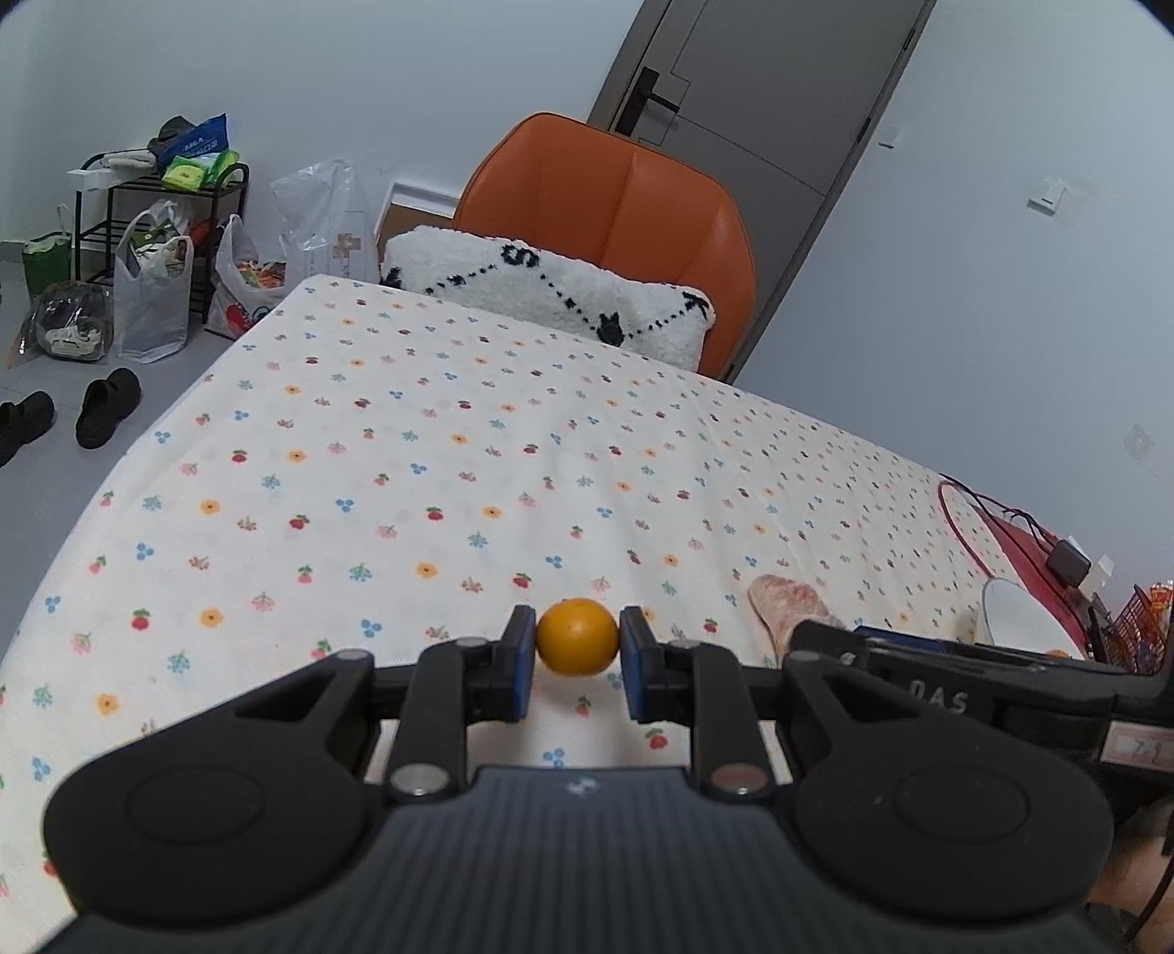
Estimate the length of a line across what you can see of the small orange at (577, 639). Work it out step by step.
Physical size ~ 2.2 cm
Edges: (577, 598), (577, 676)
Size in pixels = 676 - 598 = 78 px
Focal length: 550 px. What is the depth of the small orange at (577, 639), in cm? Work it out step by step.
Depth = focal length * physical size / size in pixels = 550 * 2.2 / 78 = 15.5 cm
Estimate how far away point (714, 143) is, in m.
1.444
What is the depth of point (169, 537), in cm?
15.4
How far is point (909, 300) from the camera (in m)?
1.232
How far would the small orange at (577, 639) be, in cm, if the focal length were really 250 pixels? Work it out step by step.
Depth = focal length * physical size / size in pixels = 250 * 2.2 / 78 = 7.1 cm
